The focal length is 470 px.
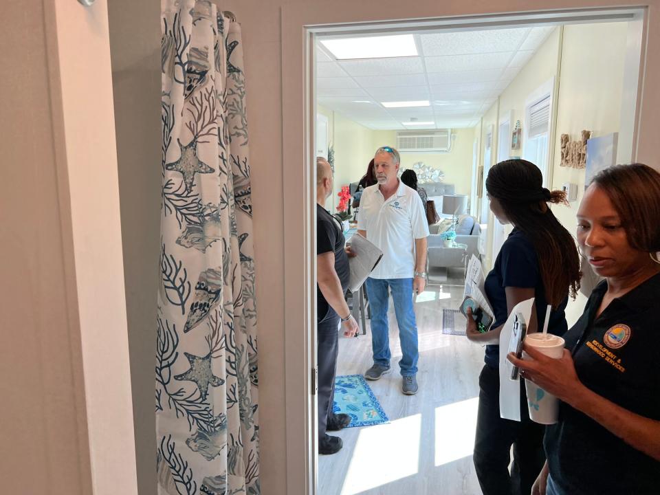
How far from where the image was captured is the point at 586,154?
210 centimetres

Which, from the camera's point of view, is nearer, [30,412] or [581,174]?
[30,412]

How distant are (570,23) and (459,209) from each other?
29.5ft

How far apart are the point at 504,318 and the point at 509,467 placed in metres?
1.32

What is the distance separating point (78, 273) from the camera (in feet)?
1.65

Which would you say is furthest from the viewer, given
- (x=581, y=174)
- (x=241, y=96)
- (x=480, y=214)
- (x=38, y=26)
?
(x=480, y=214)

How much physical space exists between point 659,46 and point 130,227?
1.42 m

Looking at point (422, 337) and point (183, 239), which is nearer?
point (183, 239)

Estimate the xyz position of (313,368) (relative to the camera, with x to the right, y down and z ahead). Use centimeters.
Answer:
(-5, 37, 144)

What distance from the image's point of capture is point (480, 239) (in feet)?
24.5

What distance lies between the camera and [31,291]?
510mm

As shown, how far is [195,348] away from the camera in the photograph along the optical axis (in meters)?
1.09

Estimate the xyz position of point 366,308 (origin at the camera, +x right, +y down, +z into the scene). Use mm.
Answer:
(390, 646, 5039)

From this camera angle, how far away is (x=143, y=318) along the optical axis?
1.37m

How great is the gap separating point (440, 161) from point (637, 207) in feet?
40.0

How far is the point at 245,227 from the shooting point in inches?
52.3

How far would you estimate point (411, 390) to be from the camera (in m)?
3.29

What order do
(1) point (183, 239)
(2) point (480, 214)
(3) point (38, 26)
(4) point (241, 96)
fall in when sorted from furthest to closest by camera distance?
(2) point (480, 214) > (4) point (241, 96) > (1) point (183, 239) > (3) point (38, 26)

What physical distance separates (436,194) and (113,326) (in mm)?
12314

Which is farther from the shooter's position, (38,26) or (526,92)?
(526,92)

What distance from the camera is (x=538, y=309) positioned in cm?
150

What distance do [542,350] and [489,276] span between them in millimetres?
660

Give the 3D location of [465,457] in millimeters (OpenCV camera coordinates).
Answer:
(737, 1140, 2578)
